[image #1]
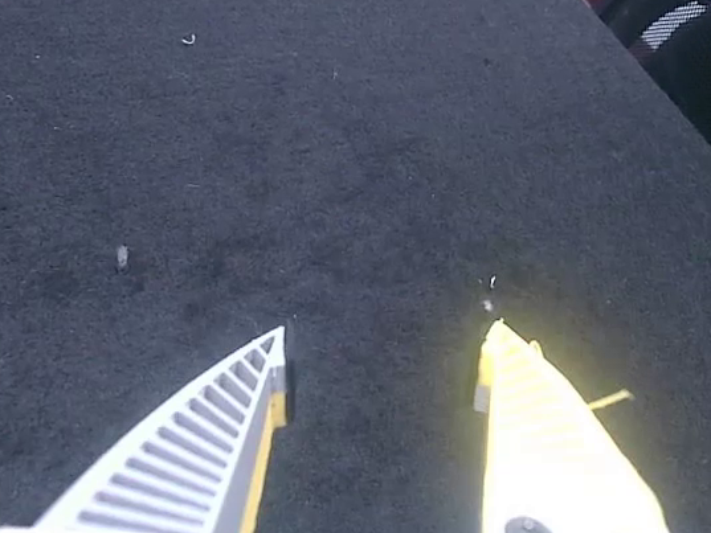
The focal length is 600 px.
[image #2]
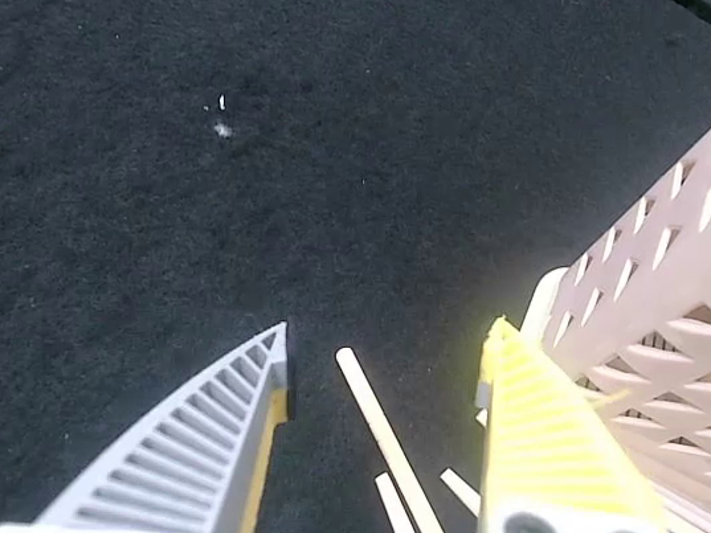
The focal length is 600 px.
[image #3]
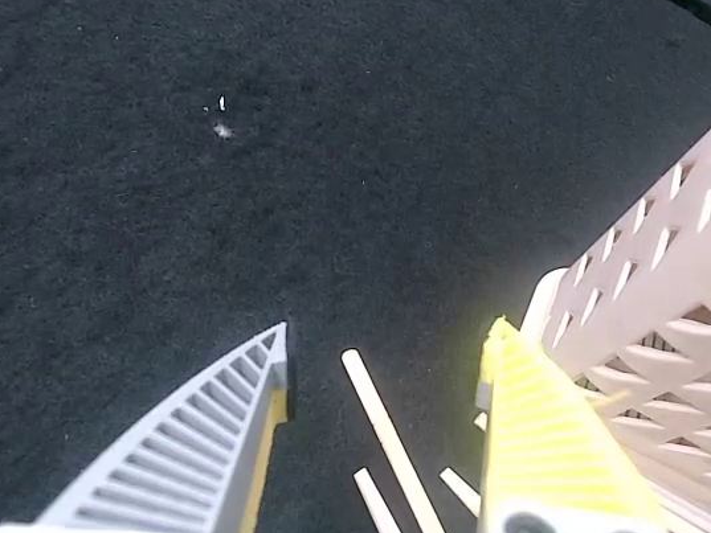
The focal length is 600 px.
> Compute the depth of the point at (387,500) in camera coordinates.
17.8 cm.
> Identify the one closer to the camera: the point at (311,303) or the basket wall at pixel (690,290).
The basket wall at pixel (690,290).
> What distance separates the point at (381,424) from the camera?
18.8 cm.
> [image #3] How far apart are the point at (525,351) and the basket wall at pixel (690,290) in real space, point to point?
3.8 cm.
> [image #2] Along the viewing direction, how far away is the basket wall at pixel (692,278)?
12.9 cm.
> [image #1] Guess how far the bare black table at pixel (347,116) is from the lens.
29.6 cm.
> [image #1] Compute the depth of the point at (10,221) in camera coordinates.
21.1 cm.
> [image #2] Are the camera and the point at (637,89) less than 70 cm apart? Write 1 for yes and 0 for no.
1
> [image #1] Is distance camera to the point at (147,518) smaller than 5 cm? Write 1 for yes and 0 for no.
0
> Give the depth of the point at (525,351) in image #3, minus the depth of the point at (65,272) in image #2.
-6.1 cm.
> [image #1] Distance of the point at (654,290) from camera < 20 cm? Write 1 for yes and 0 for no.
0
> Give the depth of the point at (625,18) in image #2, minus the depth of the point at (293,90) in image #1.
4.7 cm.
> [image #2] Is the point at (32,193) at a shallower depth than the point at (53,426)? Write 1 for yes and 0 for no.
0
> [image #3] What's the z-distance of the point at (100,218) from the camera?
19.9 cm.
